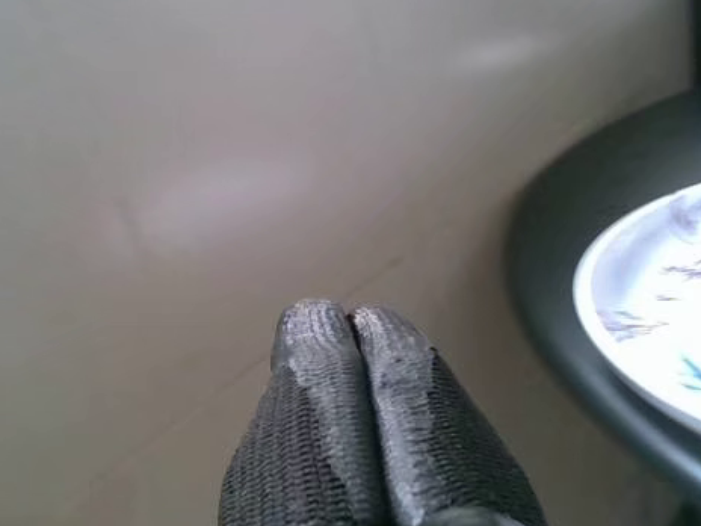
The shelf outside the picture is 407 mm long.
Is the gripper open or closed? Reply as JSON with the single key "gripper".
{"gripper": "closed"}
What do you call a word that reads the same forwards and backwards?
A palindrome
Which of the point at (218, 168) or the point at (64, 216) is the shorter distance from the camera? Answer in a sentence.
The point at (64, 216) is closest.
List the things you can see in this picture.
A pair of grey gripper fingers, a patterned white plate, a dark round object around the plate, and a pale beige surface are in view.
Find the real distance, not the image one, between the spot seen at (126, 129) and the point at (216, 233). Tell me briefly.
Roughly 67 mm in a straight line.
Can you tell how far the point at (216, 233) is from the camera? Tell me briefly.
Close to 303 mm.
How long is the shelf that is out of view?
407 mm
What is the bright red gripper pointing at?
The gripper is grey and black, not red.
